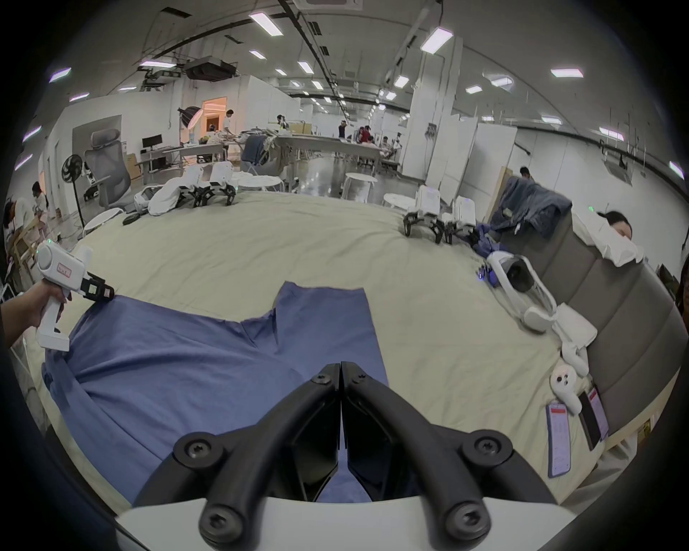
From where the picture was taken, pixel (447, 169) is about 3444 millimeters away.
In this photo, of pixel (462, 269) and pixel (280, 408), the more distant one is pixel (462, 269).
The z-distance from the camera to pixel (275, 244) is 509 millimeters.
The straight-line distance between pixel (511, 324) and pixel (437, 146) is 5406 millimeters.
